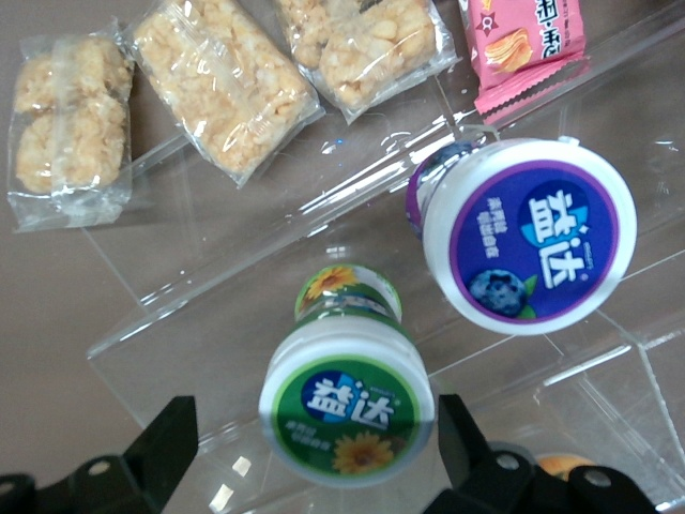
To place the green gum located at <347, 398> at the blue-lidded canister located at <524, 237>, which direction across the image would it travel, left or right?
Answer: Right
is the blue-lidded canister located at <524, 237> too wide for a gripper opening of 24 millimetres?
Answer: Yes
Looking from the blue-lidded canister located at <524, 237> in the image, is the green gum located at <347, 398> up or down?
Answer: Down
